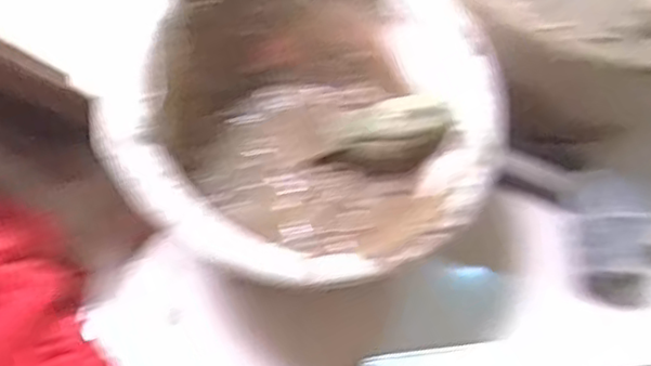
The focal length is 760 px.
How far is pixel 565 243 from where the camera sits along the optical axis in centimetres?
61.6

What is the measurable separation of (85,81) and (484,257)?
1.769 feet

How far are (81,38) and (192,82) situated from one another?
1.285ft

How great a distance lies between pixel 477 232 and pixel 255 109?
21.3cm

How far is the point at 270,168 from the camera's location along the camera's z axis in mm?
613

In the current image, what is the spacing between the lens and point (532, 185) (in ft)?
2.104

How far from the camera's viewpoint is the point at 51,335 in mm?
510

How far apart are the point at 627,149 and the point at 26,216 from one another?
0.518 m

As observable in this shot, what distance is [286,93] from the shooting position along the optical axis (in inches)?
24.67

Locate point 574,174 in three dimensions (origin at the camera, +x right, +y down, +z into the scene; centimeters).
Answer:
(20.0, -0.7, 63.2)

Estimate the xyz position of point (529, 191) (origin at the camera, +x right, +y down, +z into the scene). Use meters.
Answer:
(0.167, 0.007, 0.642)

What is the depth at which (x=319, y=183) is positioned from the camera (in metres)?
0.601

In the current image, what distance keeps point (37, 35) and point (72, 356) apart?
1.675 feet

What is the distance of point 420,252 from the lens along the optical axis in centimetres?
44.9

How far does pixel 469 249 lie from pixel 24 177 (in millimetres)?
382

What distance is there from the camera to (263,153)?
0.608 metres

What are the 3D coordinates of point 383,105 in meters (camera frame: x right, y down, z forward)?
(0.040, -0.055, 0.541)

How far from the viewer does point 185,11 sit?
51.5 centimetres
